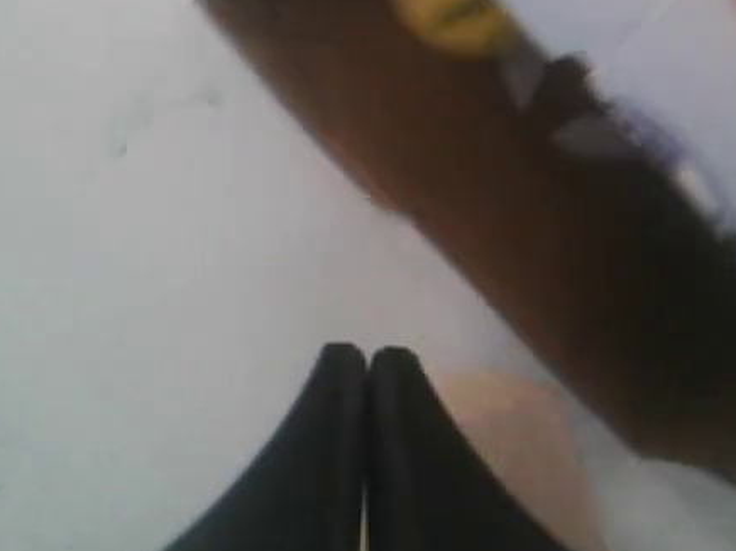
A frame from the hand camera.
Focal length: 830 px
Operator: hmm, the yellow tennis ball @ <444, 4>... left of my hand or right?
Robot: Relative to my fingers, the yellow tennis ball @ <444, 4> is on my right.
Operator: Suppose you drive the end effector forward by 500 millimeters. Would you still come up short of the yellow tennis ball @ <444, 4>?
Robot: no
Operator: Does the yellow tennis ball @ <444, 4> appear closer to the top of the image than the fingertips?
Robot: Yes.
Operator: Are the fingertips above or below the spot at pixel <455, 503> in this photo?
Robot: The fingertips appear above the spot at pixel <455, 503> in the photo.
